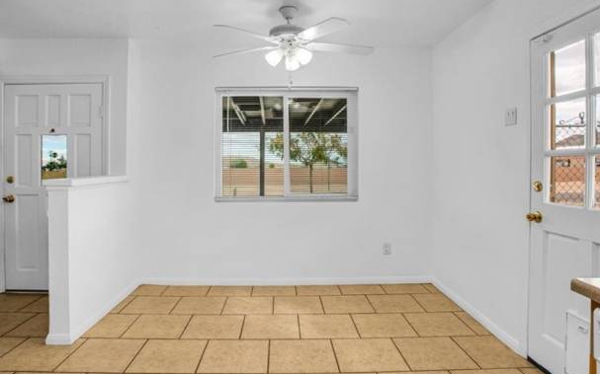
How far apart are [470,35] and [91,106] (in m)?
3.48

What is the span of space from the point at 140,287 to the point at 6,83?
7.83 feet

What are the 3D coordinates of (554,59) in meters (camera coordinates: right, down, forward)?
(1.49, -0.75, 2.21)

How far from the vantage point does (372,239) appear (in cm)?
393

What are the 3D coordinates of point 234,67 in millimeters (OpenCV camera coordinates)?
(-679, -1236, 3745)

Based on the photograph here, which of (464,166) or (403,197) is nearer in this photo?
(464,166)

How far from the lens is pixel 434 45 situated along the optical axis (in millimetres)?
3787

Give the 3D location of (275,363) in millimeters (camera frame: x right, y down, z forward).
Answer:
(-160, 1098, 2366)

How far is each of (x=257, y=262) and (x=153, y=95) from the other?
2.02 metres

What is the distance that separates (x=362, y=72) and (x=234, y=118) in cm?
142

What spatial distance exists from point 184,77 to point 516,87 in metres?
2.91

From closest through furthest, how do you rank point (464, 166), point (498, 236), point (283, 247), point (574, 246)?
point (574, 246), point (498, 236), point (464, 166), point (283, 247)

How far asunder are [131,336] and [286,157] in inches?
84.8

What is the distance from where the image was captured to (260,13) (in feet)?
9.37

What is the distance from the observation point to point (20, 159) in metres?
3.51

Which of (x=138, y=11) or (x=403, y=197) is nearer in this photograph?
(x=138, y=11)

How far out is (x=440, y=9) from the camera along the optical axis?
113 inches

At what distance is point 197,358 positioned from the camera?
2.41 m

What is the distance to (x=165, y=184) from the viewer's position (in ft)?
12.3

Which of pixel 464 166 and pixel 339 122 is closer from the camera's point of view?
pixel 464 166

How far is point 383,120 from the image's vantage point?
388cm

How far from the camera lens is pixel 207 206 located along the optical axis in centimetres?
379

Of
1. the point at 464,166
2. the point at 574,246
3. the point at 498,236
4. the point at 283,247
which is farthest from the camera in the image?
the point at 283,247
